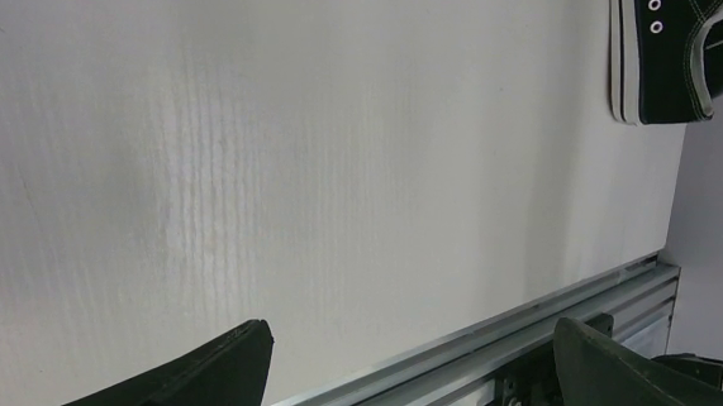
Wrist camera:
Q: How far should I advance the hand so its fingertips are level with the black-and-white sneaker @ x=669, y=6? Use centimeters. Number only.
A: 33
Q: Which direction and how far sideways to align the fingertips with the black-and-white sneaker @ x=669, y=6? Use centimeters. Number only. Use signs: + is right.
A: 20
